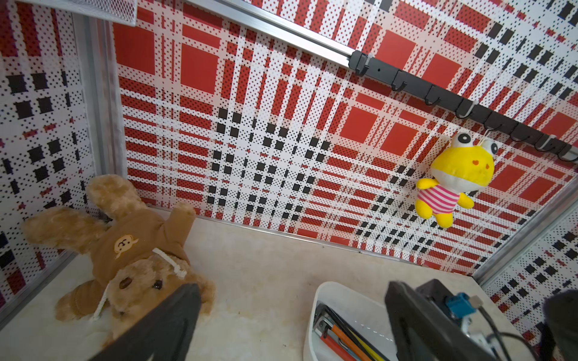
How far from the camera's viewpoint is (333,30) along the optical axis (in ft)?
1.244

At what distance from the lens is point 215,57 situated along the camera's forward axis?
394 millimetres

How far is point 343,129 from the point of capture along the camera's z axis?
49.0 cm

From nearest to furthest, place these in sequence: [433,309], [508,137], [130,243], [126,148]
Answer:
[433,309]
[130,243]
[126,148]
[508,137]

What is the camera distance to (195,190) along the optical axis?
55.3 centimetres

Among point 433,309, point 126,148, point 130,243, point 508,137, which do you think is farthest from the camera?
point 508,137

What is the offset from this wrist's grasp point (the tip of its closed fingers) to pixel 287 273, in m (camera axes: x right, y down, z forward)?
(-0.010, 0.166, 0.402)

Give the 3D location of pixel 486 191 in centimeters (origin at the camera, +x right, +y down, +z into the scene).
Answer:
(58.0, 3.5, 60.0)

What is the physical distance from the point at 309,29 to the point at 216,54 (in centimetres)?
18.2

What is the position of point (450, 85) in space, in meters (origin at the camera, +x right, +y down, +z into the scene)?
(0.347, -0.190, 0.442)

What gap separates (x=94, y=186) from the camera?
1.203 feet

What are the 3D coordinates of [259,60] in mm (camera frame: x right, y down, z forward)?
(-64, -219, 402)

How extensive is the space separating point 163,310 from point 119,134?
0.529 m

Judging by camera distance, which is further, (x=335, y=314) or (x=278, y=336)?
(x=335, y=314)

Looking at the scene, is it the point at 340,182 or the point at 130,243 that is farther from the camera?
the point at 340,182

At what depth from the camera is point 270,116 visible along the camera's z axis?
0.463 m

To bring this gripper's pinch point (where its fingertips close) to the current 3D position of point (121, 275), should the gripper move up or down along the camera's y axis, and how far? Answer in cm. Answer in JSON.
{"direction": "down", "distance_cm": 7.4}

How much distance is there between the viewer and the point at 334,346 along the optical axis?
390 millimetres

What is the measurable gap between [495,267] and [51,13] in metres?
1.254

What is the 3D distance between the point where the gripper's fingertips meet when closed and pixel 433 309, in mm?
57

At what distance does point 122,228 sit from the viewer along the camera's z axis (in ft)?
1.145

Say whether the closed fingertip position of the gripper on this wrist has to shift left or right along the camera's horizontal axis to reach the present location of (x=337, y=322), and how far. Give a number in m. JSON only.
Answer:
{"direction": "right", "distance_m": 0.095}

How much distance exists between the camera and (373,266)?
62.1 centimetres

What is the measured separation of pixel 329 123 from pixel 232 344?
0.451m

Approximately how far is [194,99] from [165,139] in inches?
4.73

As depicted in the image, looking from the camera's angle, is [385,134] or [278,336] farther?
[385,134]

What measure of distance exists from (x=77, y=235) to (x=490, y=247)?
3.722 feet
